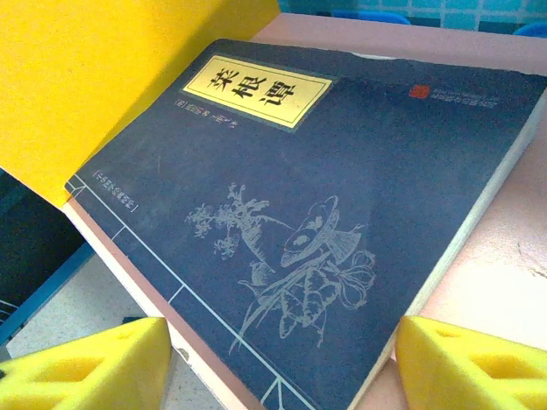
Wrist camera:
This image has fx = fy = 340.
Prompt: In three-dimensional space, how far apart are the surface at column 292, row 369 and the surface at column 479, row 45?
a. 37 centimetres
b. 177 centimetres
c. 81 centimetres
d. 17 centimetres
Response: d

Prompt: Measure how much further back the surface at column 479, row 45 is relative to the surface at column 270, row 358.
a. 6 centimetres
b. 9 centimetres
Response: a

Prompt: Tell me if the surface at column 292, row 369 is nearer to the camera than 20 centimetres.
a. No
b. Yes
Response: b

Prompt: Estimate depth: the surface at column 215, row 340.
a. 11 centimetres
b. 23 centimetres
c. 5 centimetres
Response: a

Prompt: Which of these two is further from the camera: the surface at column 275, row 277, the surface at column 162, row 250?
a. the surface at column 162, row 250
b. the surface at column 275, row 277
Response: a

